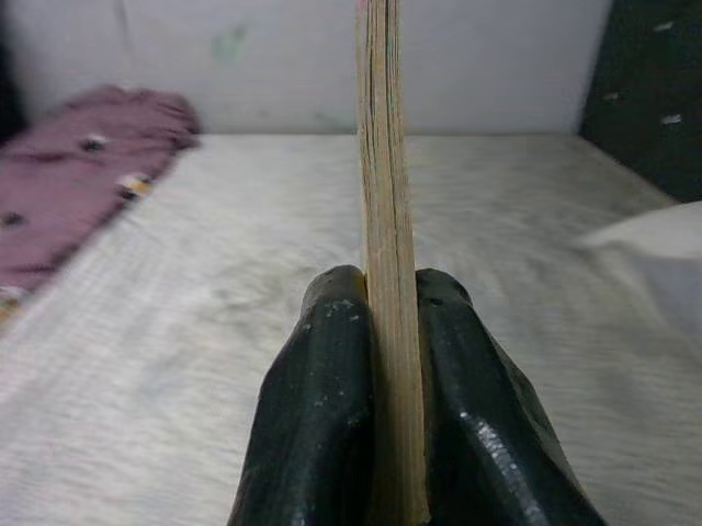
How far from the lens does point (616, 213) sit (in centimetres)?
98.2

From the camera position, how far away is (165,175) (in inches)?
46.23

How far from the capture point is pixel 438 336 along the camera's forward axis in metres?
0.07

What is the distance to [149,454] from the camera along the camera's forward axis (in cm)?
48.8

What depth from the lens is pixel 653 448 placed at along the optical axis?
19.41 inches

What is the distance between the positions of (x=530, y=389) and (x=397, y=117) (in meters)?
0.06

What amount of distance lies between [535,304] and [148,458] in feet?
1.91

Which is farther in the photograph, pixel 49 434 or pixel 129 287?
pixel 129 287

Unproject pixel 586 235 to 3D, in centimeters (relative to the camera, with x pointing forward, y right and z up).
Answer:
(89.7, 46.8, 5.6)

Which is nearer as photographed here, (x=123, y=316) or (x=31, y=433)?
(x=31, y=433)

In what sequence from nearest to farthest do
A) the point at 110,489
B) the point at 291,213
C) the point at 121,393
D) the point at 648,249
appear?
1. the point at 110,489
2. the point at 121,393
3. the point at 648,249
4. the point at 291,213

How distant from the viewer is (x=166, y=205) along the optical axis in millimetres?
1021

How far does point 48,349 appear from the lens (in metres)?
0.63

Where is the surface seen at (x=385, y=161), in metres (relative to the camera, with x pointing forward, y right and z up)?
(0.088, 0.006, 0.020)

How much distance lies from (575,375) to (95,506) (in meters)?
0.57

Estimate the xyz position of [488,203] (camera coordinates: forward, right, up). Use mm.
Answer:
(1019, 307, 136)

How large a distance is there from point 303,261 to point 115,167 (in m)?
0.66

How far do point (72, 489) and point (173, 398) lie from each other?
0.13 m

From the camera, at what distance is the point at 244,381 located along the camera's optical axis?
0.57m

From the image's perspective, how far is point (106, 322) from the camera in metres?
0.68

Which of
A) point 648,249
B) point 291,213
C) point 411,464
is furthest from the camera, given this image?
point 291,213

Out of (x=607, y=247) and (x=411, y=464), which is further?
(x=607, y=247)

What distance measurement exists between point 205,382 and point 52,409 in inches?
7.16
